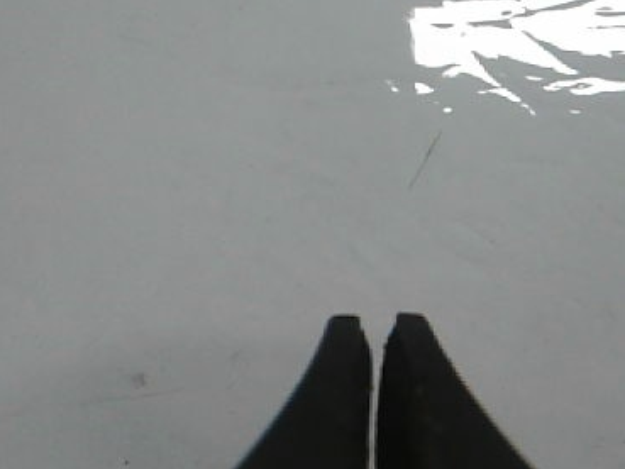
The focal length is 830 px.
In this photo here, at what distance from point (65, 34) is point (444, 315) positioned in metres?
0.128

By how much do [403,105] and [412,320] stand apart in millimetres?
117

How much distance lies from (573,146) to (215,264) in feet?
0.314

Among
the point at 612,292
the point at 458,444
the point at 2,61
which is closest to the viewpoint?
the point at 458,444

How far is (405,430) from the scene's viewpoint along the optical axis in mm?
88

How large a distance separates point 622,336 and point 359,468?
0.136 meters

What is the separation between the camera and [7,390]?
209mm

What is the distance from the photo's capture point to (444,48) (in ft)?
0.724

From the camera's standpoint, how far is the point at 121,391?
0.207m

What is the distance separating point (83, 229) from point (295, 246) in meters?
0.054

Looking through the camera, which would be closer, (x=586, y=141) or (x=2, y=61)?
(x=586, y=141)

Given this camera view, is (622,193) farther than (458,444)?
Yes

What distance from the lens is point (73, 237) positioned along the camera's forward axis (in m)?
0.217

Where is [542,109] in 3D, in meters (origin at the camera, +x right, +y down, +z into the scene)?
(0.061, -0.033, 0.214)

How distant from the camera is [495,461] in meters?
0.081

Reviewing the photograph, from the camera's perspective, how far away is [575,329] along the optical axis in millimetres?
201

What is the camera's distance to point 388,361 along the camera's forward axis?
103 mm

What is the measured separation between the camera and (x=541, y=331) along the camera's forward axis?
20.1 centimetres

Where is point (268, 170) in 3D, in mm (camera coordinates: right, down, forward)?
(-11, -17, 217)

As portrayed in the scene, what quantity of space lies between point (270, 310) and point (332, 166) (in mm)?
40

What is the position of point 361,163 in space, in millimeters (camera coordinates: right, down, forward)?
(13, -18, 215)

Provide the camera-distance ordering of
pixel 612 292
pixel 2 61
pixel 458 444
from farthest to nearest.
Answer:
pixel 2 61 → pixel 612 292 → pixel 458 444
